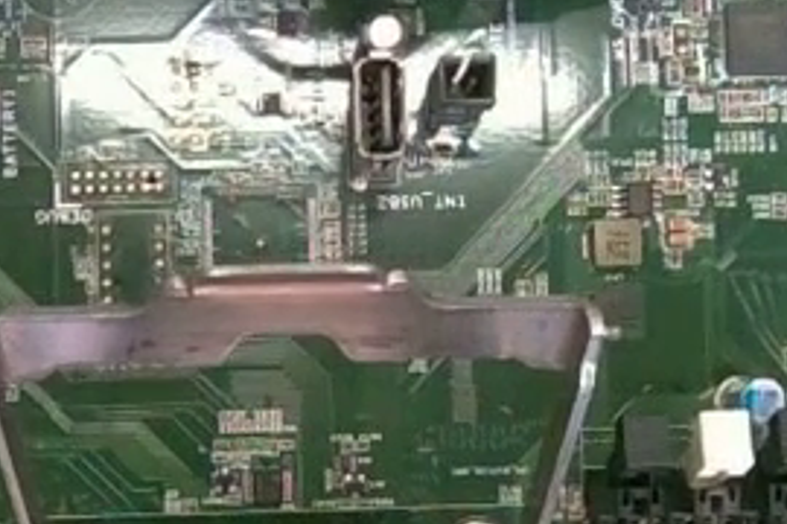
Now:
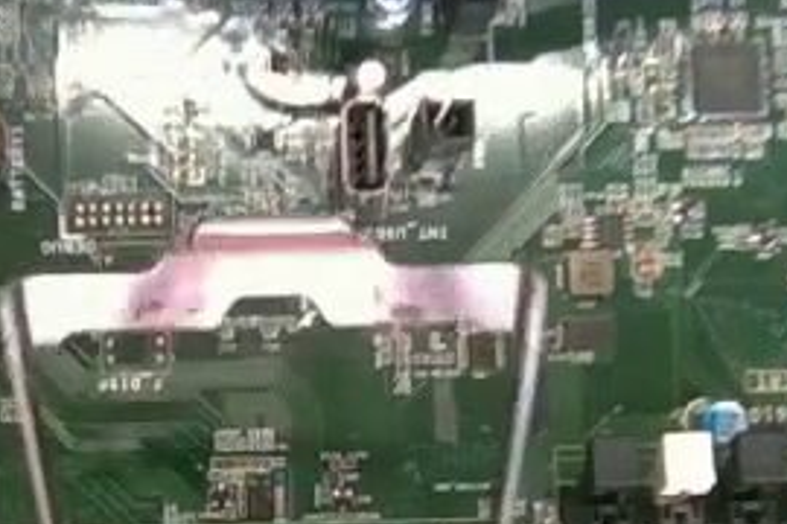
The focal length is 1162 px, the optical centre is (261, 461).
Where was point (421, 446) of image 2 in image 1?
[437, 428]
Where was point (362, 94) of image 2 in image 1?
[377, 51]
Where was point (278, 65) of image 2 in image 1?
[286, 24]
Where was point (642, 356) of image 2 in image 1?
[673, 332]
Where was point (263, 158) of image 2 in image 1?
[270, 122]
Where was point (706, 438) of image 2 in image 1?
[743, 417]
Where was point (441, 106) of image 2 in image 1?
[460, 63]
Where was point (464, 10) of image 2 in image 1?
out of view
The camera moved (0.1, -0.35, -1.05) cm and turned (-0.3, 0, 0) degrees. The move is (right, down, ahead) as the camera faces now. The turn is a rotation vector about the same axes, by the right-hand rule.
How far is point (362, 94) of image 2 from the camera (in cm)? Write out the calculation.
In image 1: (377, 51)
Lens distortion: small
With the camera's turn undone = (377, 51) rotated by (0.3, 0, 0) degrees = (377, 44)
Shift in y = 44 - 94 = -50 px
Pixels from centre = 44 - 461 = -417 px
Depth = (focal length * move down - pixels from centre * move ahead) / shift = (1162 * (-0.35) - (-417) * (-1.05)) / (-50) = (-406.7 - 437.85) / (-50) = -844.55 / (-50) = 16.9 cm
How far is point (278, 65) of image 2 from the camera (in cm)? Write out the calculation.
In image 1: (286, 24)
Lens distortion: small
With the camera's turn undone = (286, 24) rotated by (0.3, 0, 0) degrees = (286, 17)
Shift in y = 17 - 65 = -48 px
Pixels from centre = 17 - 461 = -444 px
Depth = (focal length * move down - pixels from centre * move ahead) / shift = (1162 * (-0.35) - (-444) * (-1.05)) / (-48) = (-406.7 - 466.2) / (-48) = -872.9 / (-48) = 18.2 cm
